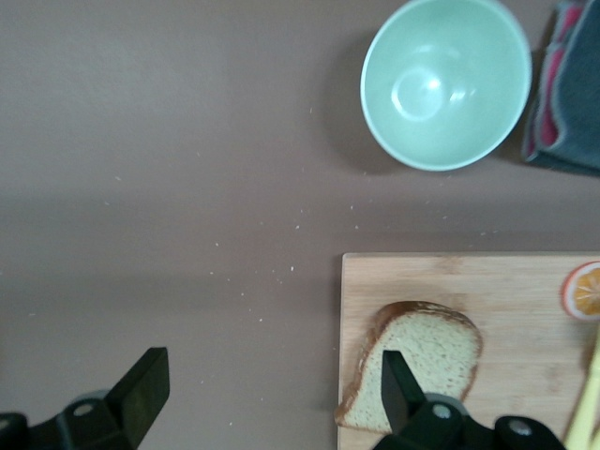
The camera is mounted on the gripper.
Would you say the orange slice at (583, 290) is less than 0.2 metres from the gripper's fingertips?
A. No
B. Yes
A

